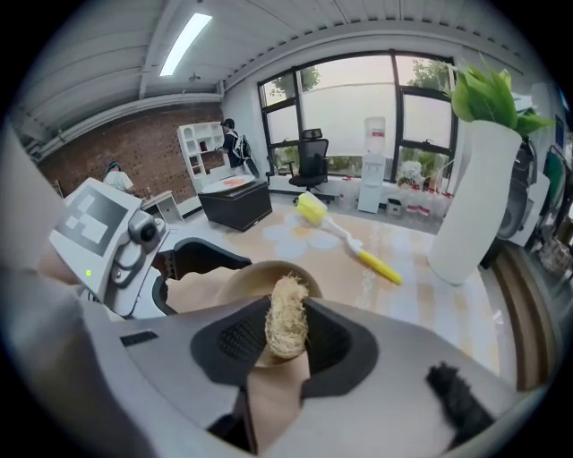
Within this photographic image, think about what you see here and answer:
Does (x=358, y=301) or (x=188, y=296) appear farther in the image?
(x=188, y=296)

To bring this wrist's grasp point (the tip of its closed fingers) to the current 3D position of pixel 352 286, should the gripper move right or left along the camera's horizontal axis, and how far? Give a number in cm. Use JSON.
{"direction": "right", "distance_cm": 10.2}

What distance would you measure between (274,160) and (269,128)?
780mm

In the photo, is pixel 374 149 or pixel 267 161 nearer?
pixel 374 149

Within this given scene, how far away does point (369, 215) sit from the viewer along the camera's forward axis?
6.213ft

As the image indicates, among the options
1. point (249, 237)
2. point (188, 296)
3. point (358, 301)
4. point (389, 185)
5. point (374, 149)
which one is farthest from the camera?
point (389, 185)

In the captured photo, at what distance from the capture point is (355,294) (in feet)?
0.566

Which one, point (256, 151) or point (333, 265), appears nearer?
point (333, 265)

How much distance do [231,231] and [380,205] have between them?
2.366 m

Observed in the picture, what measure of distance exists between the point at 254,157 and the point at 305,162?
5.078 feet

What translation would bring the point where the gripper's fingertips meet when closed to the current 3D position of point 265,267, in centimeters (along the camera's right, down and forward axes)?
(-2.3, -0.6, 5.6)

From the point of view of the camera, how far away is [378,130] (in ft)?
4.272

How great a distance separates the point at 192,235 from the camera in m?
0.141

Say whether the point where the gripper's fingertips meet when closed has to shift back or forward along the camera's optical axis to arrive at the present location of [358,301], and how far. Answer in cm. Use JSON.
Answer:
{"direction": "forward", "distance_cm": 5.8}

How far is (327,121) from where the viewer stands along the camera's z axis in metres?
2.015

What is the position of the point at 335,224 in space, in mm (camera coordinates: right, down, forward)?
(104, -14, 294)

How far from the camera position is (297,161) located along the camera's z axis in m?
2.821

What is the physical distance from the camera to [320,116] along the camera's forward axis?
6.638ft

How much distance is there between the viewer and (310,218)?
0.326m

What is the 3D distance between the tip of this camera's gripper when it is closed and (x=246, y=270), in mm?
68

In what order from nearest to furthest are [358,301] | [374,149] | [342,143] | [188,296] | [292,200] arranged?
[358,301], [188,296], [374,149], [342,143], [292,200]

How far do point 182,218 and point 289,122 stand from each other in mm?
2986

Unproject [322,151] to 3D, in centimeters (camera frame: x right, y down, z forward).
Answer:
(54.2, -127.6, 196.5)

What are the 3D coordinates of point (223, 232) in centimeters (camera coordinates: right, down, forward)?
(-18.6, 0.5, 35.8)

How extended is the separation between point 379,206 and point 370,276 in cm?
231.7

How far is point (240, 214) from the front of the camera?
32.0cm

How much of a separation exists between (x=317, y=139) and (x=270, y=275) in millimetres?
2392
